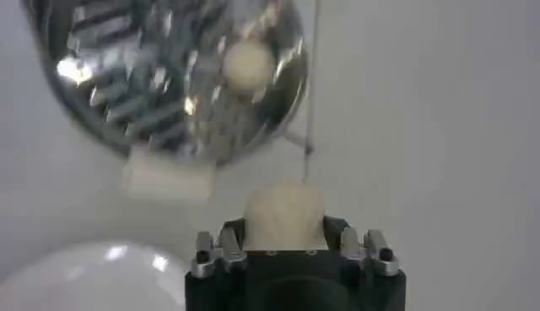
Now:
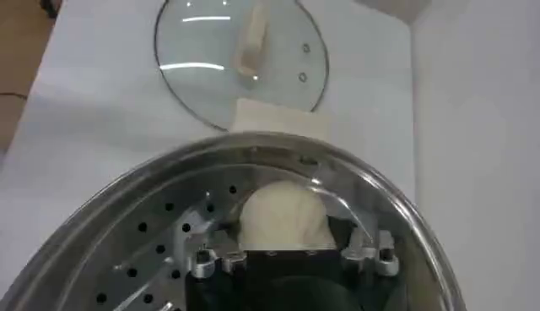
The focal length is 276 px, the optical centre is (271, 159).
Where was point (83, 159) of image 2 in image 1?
out of view
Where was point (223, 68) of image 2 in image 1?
out of view
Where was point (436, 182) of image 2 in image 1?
[324, 57]
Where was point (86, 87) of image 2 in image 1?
out of view
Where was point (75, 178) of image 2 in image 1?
out of view
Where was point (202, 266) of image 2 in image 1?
on the gripper
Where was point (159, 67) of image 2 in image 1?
out of view
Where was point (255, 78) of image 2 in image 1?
out of view
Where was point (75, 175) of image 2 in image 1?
out of view
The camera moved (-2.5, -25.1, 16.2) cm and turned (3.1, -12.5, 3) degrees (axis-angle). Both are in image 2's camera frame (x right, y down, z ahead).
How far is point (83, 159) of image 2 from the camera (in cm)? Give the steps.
In image 1: out of view, so can't triangulate
Depth by eye ≈ 34.8 cm
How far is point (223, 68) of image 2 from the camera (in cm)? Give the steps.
In image 1: out of view, so can't triangulate
Depth by eye ≈ 43.1 cm
